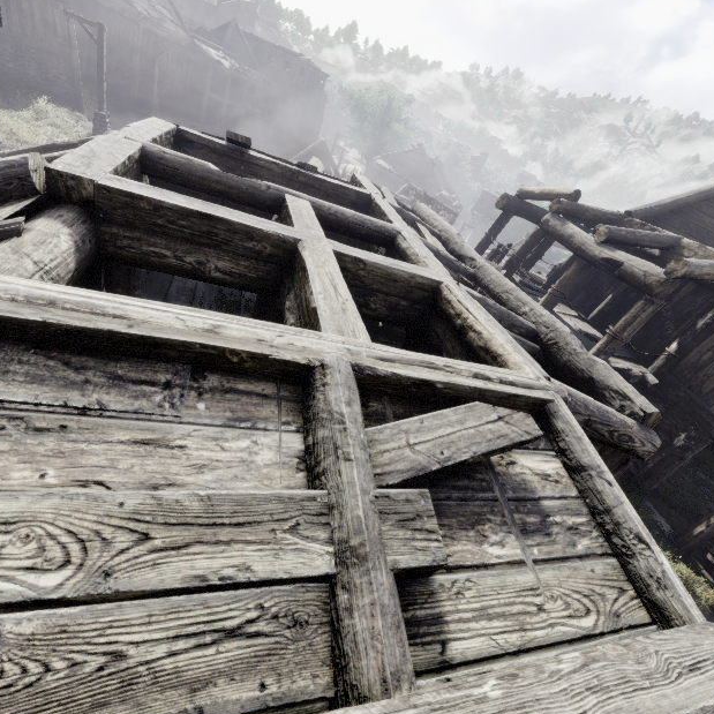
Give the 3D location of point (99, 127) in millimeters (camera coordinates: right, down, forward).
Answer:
(-12984, -11595, 18763)

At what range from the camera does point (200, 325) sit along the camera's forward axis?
2340 millimetres

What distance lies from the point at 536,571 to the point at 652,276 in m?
8.29

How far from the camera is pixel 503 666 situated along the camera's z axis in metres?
1.83

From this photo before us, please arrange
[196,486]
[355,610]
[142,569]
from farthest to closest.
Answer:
[196,486]
[355,610]
[142,569]

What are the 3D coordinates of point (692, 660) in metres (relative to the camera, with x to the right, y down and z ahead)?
(1.68, 1.51, 1.83)

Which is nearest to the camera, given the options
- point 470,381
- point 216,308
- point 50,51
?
point 470,381

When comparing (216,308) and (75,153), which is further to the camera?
(216,308)

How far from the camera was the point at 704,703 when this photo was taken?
1.65 meters

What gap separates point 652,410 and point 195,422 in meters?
5.28

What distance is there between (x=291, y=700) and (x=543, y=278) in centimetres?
1680

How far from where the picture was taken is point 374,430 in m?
2.47

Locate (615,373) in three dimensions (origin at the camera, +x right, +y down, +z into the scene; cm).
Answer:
(363, 23, 516)

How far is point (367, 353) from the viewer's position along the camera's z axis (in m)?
2.80

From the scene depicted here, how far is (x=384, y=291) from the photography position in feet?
16.9

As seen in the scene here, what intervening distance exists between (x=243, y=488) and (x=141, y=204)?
134 inches

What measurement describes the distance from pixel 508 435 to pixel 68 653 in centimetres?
258

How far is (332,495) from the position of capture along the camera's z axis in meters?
1.96

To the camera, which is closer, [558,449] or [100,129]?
[558,449]

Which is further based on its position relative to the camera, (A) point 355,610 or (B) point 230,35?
(B) point 230,35

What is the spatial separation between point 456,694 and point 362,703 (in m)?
0.38

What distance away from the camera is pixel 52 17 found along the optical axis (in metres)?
19.8

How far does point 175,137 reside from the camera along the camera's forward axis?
7454 millimetres
